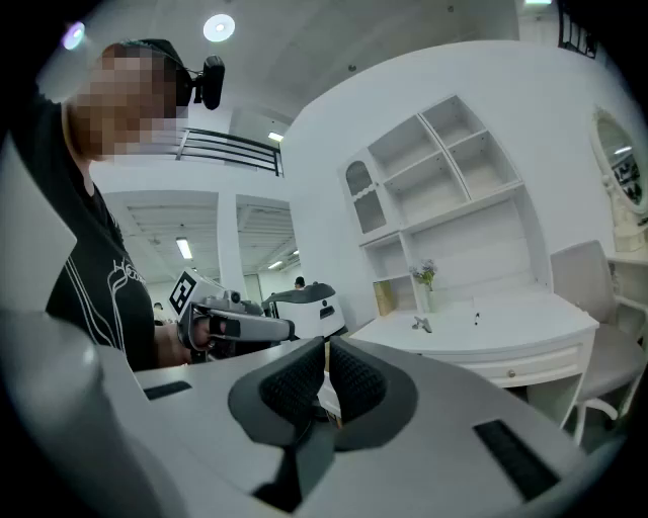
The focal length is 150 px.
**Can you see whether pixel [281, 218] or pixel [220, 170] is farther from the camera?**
It would be pixel [281, 218].

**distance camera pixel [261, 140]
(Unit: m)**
About 2.40 m.

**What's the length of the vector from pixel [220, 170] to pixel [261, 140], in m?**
About 1.44 m, straight-line.

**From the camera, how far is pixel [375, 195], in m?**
Estimated at 0.92 m.

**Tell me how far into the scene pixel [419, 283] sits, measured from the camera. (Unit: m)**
Approximately 0.79 m.

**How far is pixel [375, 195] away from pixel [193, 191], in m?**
I'd say 1.99 m.

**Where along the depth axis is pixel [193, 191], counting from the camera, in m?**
1.38 m, roughly.

